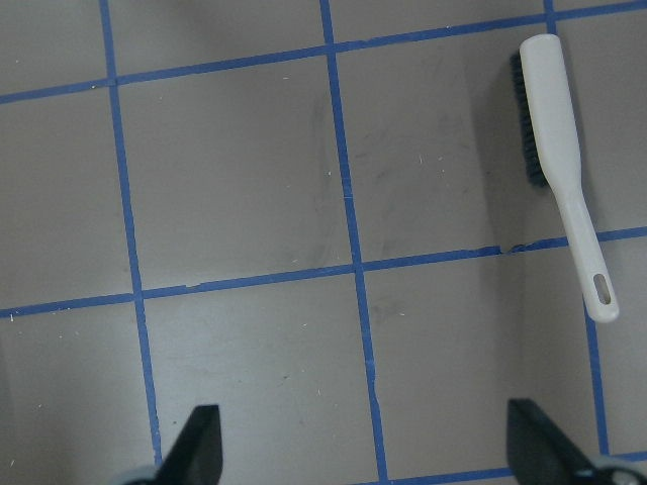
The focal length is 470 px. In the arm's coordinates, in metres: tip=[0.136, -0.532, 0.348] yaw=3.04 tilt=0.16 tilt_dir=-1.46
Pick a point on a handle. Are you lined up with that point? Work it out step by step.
Handle: pixel (598, 292)
Going straight down, the gripper lands at: (351, 315)
Error right in the image ~ 0.221 m
Error up in the image ~ 0.024 m
Image right, in the arm's axes = (cos(yaw), sin(yaw)) = (cos(3.04), sin(3.04)) = (-0.995, 0.101)
Image up, in the arm's axes = (-sin(yaw), cos(yaw)) = (-0.101, -0.995)
Move = error right * image right + error up * image up = 0.221 * (-0.995, 0.101) + 0.024 * (-0.101, -0.995) = (-0.222, -0.002) m
Target = tip + move = (0.136, -0.532) + (-0.222, -0.002) = (-0.086, -0.534) m
Distance to move = sqrt((-0.222)**2 + (-0.002)**2) = 0.222 m
Lined up (within 0.02 m)? 0.222 >= 0.02, so no
